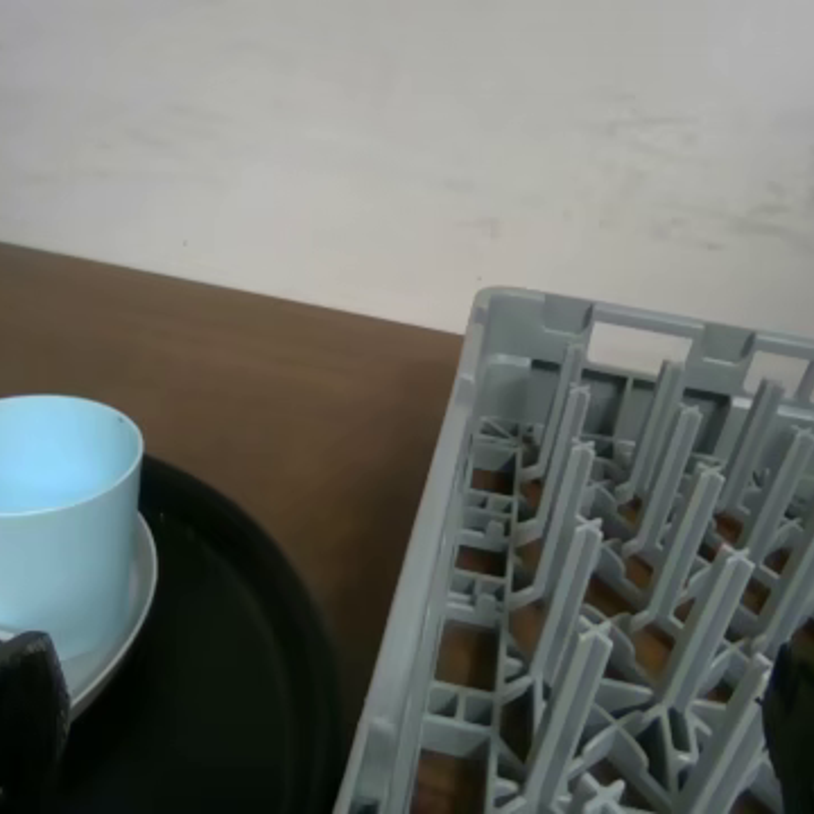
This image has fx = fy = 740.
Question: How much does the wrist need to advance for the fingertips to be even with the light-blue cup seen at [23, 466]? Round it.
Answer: 0.18 m

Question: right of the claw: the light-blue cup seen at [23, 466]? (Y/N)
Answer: N

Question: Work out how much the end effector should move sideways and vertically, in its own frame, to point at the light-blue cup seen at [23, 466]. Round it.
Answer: 0.16 m to the left / 0.07 m down

